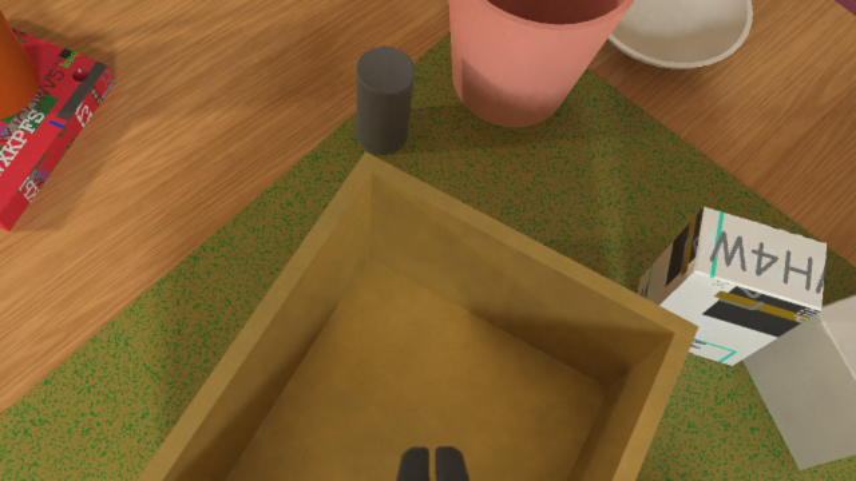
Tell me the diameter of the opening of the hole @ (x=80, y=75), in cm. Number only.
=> 0.8
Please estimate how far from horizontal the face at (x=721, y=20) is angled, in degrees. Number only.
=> 42
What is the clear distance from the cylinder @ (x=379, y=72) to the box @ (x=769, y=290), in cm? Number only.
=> 13.6
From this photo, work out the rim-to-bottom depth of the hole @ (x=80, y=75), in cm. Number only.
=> 0.6
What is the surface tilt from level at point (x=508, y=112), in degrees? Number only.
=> 82
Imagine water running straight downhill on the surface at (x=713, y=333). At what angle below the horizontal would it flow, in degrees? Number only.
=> 90
